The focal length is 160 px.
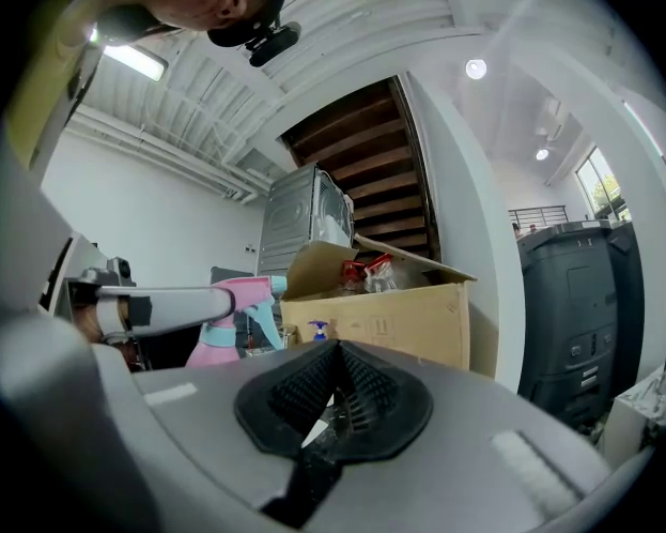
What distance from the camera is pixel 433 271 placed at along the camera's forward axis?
614 mm

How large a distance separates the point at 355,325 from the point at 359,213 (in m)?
1.836

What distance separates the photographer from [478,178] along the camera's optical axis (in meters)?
0.418

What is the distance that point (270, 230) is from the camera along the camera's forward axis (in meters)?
1.061

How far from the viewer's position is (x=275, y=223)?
1.052 meters

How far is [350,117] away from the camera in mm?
1160

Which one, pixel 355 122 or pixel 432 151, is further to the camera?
pixel 355 122

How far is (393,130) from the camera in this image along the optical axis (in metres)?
1.139

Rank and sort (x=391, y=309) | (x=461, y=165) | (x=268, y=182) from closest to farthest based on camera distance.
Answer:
(x=391, y=309) < (x=461, y=165) < (x=268, y=182)

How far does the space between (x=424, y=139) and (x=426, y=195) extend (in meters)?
0.585

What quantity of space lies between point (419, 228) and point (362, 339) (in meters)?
1.864

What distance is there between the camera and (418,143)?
1295 millimetres

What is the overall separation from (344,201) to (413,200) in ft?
2.992

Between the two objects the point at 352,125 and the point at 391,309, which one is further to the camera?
the point at 352,125

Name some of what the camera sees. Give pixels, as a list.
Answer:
- bottle [221, 332]

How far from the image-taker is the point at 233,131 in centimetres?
136.5

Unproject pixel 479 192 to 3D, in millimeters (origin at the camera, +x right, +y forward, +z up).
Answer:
(516, 416, 262)

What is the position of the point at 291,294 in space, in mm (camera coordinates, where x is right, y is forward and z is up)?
(-156, 591, -106)
